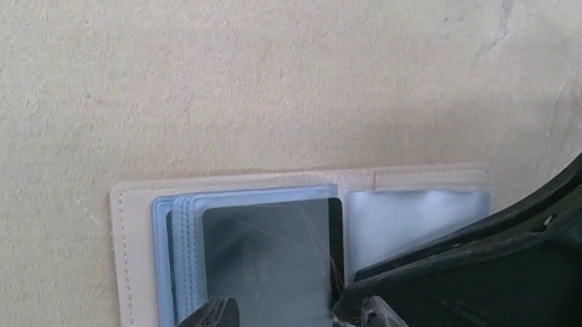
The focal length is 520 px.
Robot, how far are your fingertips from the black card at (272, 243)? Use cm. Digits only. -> 5.6
